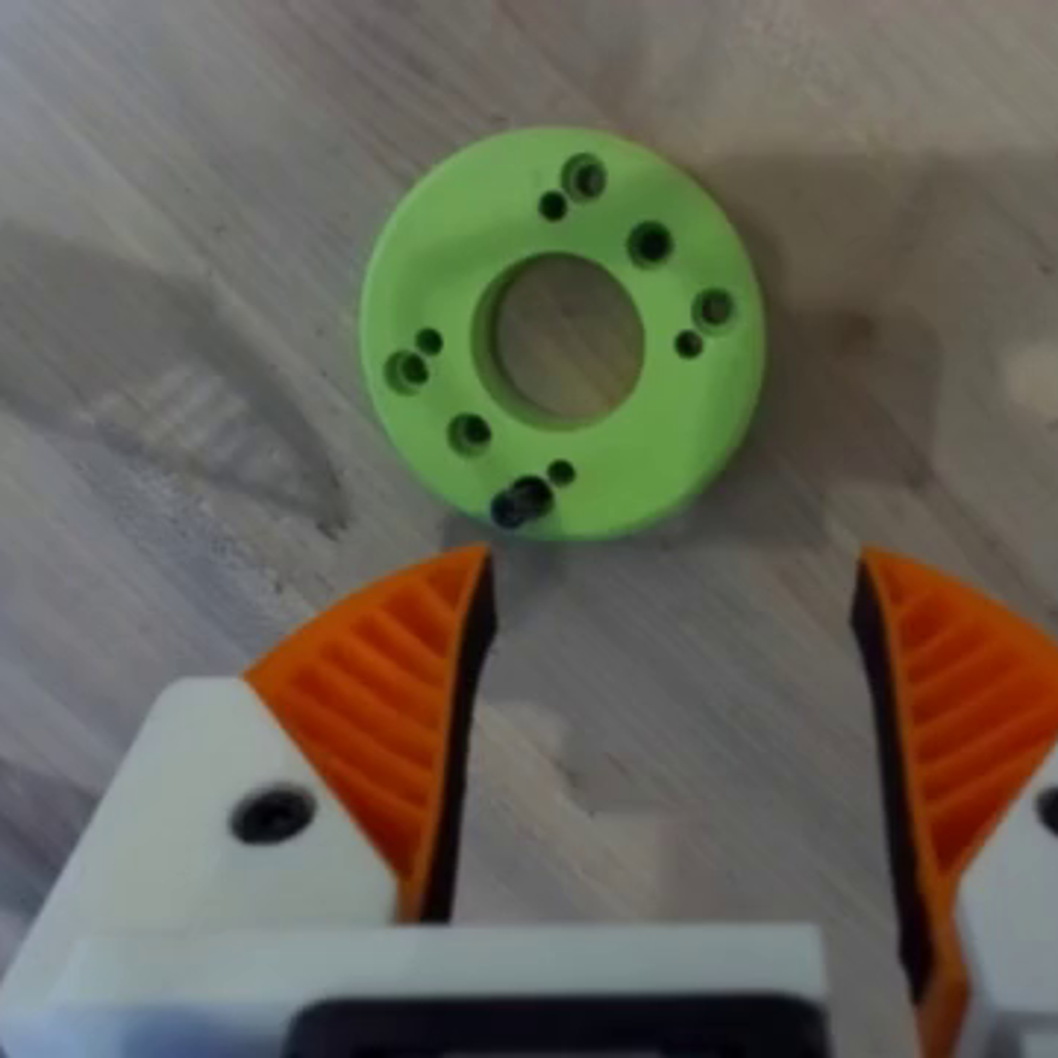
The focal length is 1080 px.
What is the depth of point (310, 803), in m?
0.119
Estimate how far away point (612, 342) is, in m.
0.249
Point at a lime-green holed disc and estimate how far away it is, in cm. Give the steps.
Pixel: (545, 192)
Opposite edges: (561, 130), (561, 536)
Apparent span = 536 - 130 = 406 px
True span: about 8.7 cm
Distance from the camera = focal length * true span / apparent span = 1080 * 8.7 / 406 = 23.1 cm
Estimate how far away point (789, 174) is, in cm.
23.7
